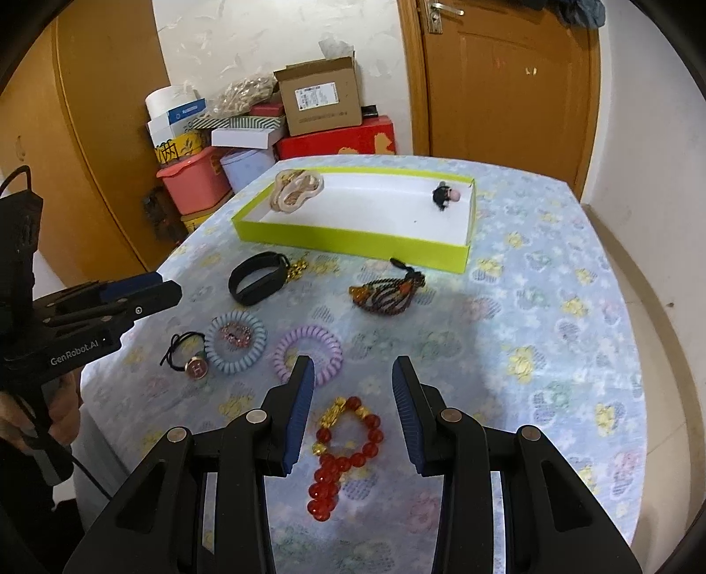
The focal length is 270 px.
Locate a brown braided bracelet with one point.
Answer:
(388, 294)

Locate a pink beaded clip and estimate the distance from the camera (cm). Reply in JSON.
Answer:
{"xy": [233, 334], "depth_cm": 22.0}

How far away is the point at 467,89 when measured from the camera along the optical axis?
71.1cm

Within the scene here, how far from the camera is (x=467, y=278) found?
0.231 metres

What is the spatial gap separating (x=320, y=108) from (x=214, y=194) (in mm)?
477

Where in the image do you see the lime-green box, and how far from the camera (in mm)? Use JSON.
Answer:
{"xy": [353, 241], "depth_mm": 257}

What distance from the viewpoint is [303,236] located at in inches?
10.99

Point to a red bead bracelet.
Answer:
(341, 455)

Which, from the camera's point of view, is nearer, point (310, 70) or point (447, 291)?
point (447, 291)

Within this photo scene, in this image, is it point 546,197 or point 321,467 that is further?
point 546,197

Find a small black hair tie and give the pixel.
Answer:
[446, 197]

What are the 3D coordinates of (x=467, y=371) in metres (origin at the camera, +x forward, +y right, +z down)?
(0.173, 0.081, 0.053)

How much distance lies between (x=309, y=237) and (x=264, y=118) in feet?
2.240

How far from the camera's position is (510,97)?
2.285 feet

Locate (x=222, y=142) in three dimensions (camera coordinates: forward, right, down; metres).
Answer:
(0.698, -0.417, -0.494)

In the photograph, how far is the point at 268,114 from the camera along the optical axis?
0.687 meters

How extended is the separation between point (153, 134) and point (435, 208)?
975mm

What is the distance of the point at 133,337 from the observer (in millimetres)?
242

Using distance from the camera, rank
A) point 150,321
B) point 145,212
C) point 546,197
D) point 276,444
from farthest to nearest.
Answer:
point 145,212
point 546,197
point 150,321
point 276,444

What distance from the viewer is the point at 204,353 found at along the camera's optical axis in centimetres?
21.3

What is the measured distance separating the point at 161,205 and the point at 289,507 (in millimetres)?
1011

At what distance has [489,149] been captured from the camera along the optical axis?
2.906 feet
